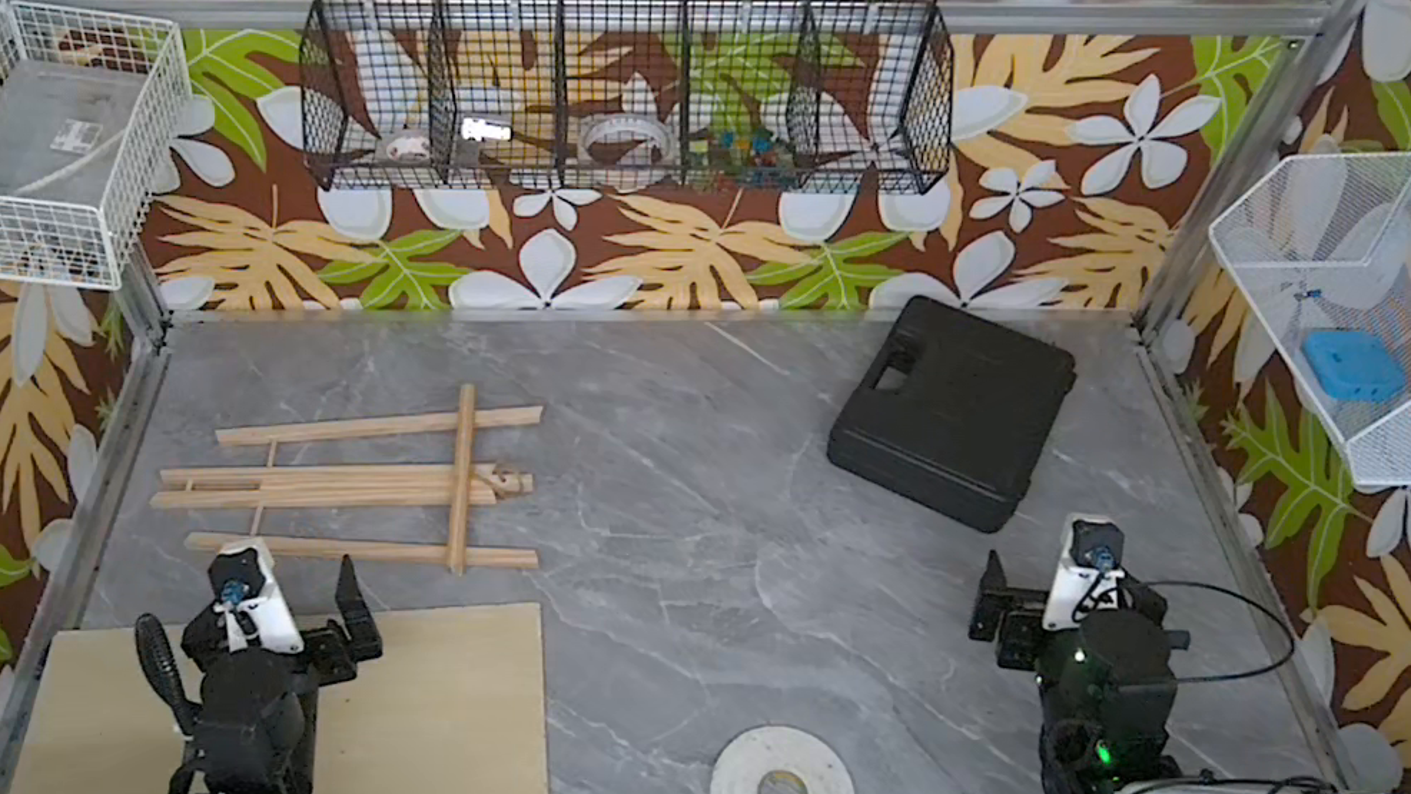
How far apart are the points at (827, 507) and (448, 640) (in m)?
0.401
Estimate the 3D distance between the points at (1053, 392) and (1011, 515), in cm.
16.3
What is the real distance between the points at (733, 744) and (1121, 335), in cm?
71.3
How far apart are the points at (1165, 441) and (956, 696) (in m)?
0.415
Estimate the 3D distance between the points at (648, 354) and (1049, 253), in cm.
47.5
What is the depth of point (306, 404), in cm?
115.2
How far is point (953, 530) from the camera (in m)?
1.051
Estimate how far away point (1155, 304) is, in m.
1.237
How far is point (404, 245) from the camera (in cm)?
120.0
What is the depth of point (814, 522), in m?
1.056
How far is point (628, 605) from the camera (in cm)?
99.9
